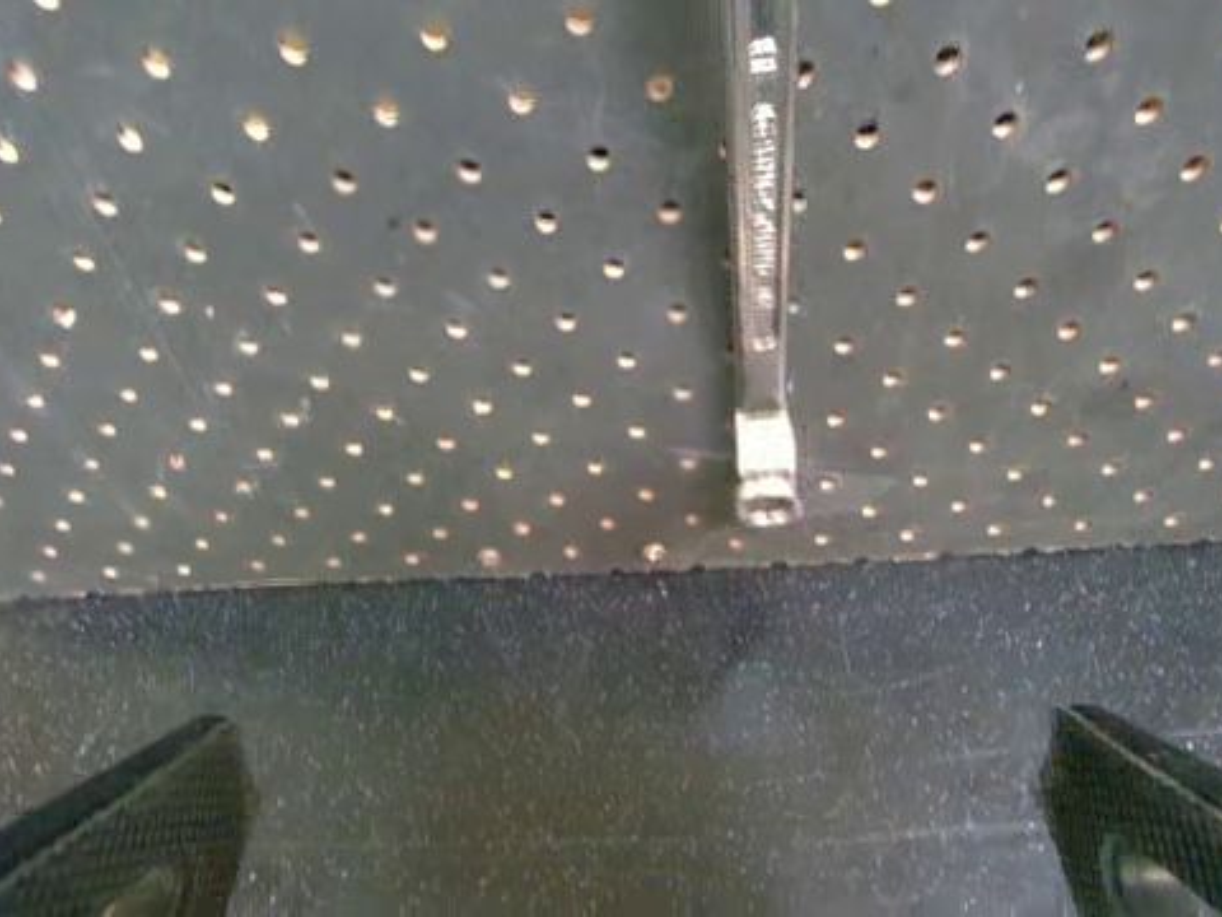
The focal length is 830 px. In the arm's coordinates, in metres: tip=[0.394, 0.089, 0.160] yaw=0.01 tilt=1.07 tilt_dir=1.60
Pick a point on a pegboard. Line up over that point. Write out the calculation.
Pegboard: pixel (278, 284)
Spot straight below the gripper: (673, 913)
Gap right in the picture ≈ -0.088 m
Gap up in the picture ≈ 0.110 m
Picture right, in the arm's axes = (cos(yaw), sin(yaw)) = (cos(0.01), sin(0.01)) = (1.000, 0.010)
Picture up, in the arm's axes = (-sin(yaw), cos(yaw)) = (-0.010, 1.000)
Move = gap right * picture right + gap up * picture up = -0.088 * (1.000, 0.010) + 0.110 * (-0.010, 1.000) = (-0.089, 0.109) m
Target = tip + move = (0.394, 0.089) + (-0.089, 0.109) = (0.305, 0.198) m
Length of the move = sqrt((-0.089)^2 + 0.109^2) = 0.141 m
Lined up before the move (within 0.02 m)? 0.141 >= 0.02, so no
